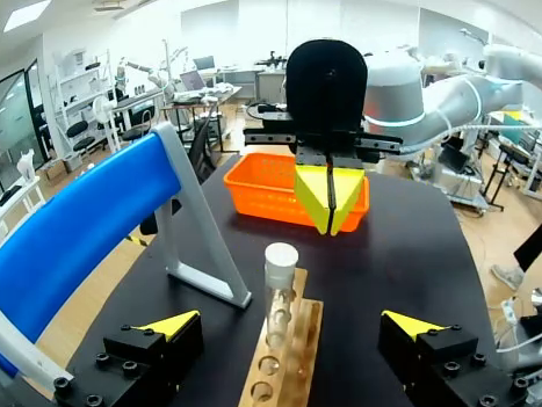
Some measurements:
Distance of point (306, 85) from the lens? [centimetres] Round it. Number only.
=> 18
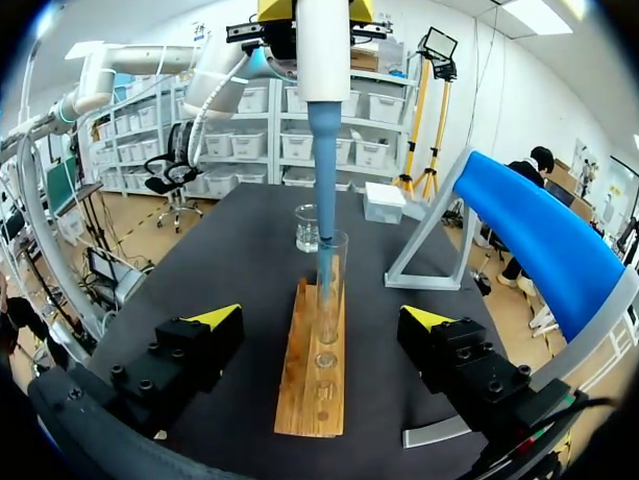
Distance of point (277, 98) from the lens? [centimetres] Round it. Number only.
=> 154
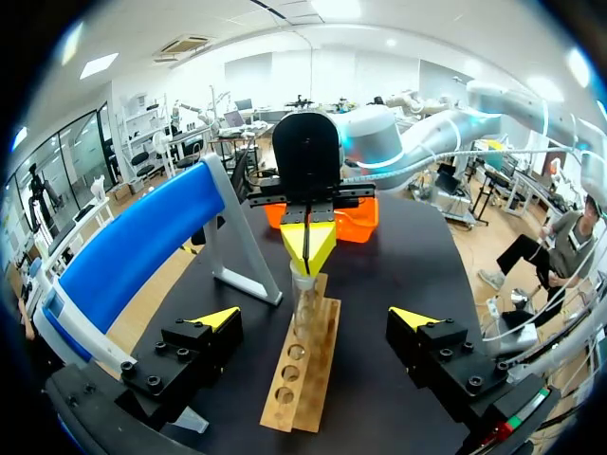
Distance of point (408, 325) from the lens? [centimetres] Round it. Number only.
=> 8
